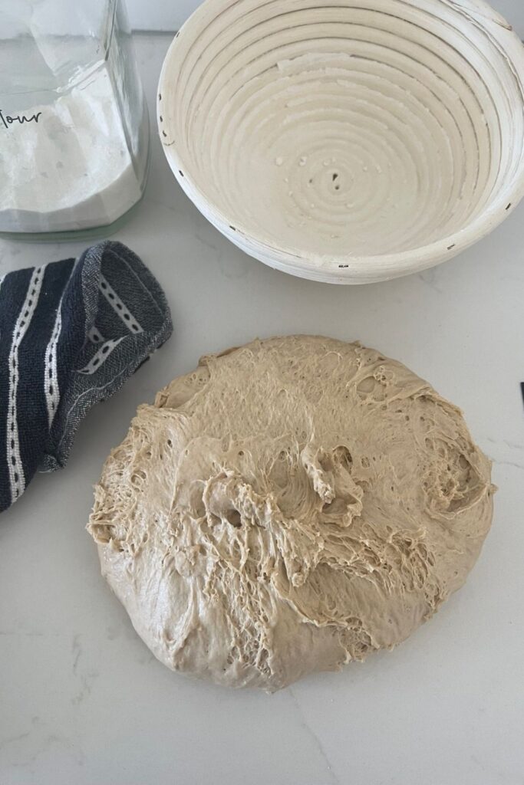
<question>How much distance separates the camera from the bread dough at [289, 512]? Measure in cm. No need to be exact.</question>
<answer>67 centimeters</answer>
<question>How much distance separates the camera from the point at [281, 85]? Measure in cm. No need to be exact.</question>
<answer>82 centimeters</answer>
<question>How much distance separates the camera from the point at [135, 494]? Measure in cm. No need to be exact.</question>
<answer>70 centimeters</answer>
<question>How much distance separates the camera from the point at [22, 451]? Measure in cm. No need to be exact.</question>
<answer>73 centimeters</answer>
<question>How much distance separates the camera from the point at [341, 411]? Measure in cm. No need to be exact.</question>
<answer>72 centimeters</answer>
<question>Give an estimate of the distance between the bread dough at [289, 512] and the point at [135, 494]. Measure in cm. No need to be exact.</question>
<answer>10 centimeters</answer>
